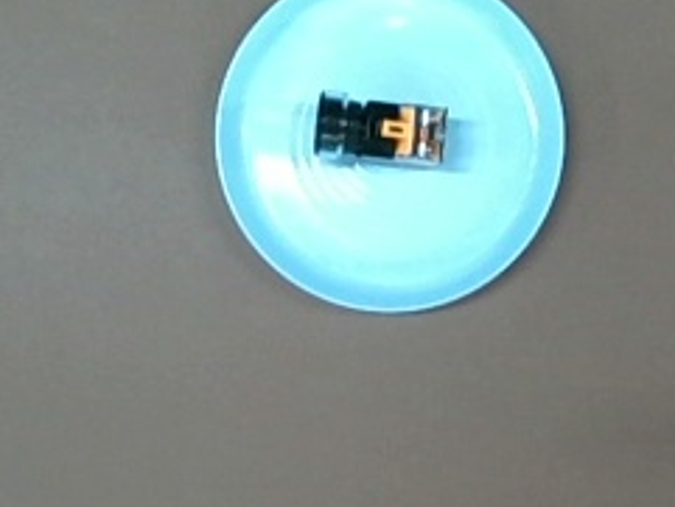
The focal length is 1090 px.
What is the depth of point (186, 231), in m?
0.596
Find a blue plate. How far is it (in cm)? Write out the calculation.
Pixel: (368, 233)
Edges: (267, 12), (515, 260)
Span in the image = √((515 − 267)² + (260 − 12)²) = 351 px
Actual span ≈ 18.6 cm
Depth = focal length × actual span ÷ span in the image = 1090 × 18.6 ÷ 351 = 57.8 cm
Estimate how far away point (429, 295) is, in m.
0.587
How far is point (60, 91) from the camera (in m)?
0.590
